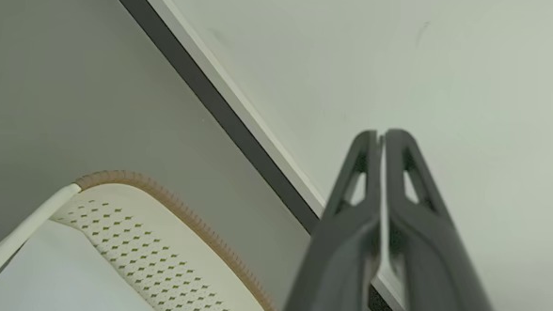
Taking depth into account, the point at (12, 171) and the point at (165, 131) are 8.1 inches apart.
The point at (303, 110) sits 28.0 inches from the camera.
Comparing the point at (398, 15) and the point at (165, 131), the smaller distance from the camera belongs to the point at (398, 15).
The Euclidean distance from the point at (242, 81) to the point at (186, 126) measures 4.2 inches.
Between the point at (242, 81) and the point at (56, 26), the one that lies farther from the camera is the point at (242, 81).
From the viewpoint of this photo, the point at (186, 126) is 28.5 inches away.
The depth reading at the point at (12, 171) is 20.7 inches.
